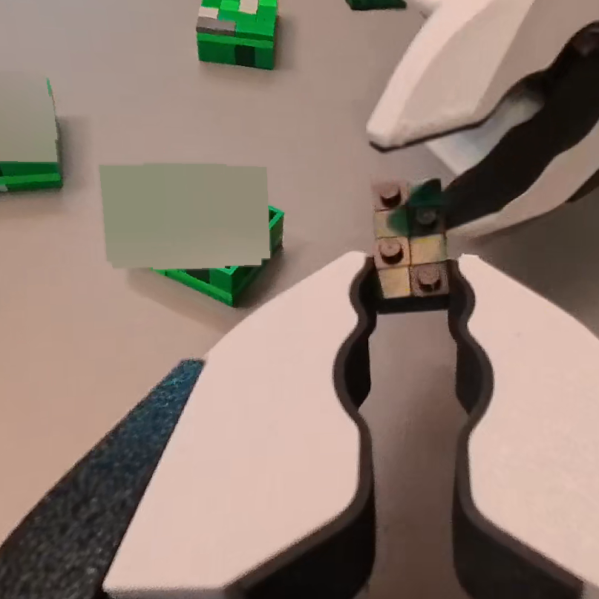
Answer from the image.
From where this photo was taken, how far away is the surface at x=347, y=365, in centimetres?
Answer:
It's about 9.5 centimetres away.
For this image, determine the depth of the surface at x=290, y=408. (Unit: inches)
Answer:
Depth: 3.4 inches.
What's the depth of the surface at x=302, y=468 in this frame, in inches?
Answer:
Roughly 3.1 inches.
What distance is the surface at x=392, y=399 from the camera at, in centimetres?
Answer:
The camera is 18.0 centimetres from the surface at x=392, y=399.
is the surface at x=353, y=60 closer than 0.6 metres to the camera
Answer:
yes
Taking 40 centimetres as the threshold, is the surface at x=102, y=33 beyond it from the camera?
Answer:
no
